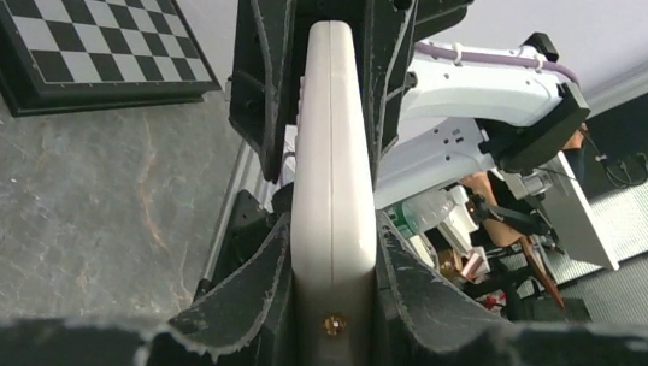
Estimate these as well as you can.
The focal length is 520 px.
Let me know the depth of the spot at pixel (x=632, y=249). 155.5 in
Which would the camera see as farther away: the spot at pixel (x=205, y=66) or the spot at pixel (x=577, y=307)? the spot at pixel (x=577, y=307)
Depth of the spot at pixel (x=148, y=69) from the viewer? 24.7 in
